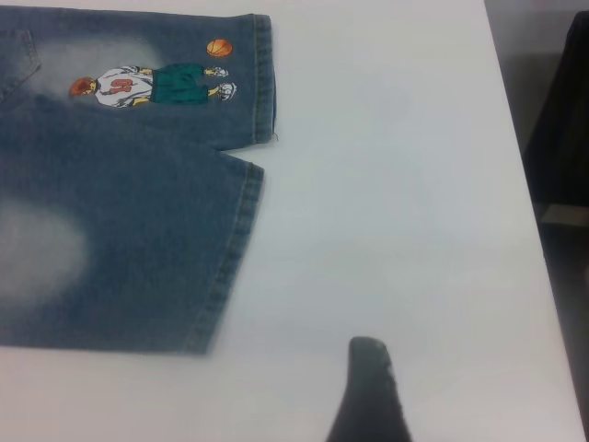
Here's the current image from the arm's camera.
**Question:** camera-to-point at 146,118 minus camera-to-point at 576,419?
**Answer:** 14.9 centimetres

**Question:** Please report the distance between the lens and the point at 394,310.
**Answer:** 44.2 centimetres

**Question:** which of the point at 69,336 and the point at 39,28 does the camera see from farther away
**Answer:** the point at 39,28

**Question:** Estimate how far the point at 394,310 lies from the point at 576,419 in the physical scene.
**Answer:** 14.6 centimetres

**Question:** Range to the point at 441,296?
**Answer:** 44.9 centimetres

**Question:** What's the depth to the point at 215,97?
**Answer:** 56.7 centimetres

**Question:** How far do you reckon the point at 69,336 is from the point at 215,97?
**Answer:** 27.1 centimetres

